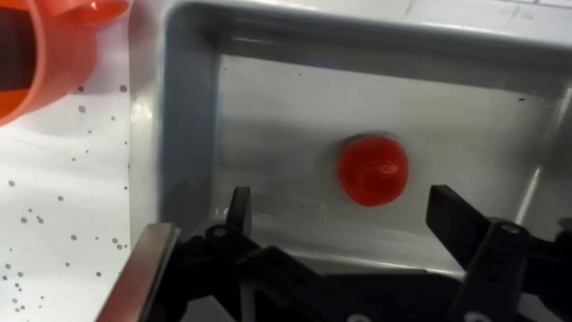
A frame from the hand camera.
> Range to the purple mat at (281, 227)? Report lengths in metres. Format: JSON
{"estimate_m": null}
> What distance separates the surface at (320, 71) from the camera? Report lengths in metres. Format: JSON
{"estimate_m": 0.195}
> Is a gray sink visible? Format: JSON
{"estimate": true}
